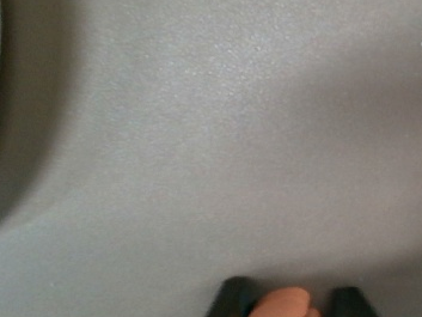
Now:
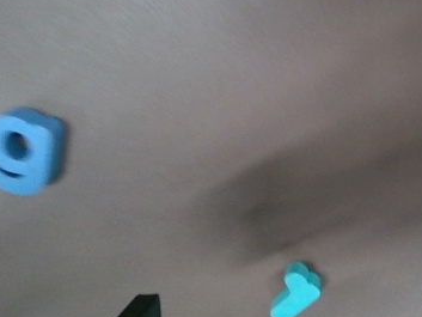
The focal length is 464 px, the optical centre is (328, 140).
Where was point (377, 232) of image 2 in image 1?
out of view
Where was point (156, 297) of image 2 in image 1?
on the gripper
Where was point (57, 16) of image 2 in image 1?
[216, 262]
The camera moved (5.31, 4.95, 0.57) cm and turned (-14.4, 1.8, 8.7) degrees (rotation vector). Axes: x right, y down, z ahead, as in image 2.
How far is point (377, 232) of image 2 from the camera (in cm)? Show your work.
Same point in image 1: out of view, so can't triangulate
Depth ~ 18.5 cm
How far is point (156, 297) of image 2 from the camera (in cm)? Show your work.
Same point in image 1: it moves with the camera, so can't triangulate
Depth ~ 14.5 cm
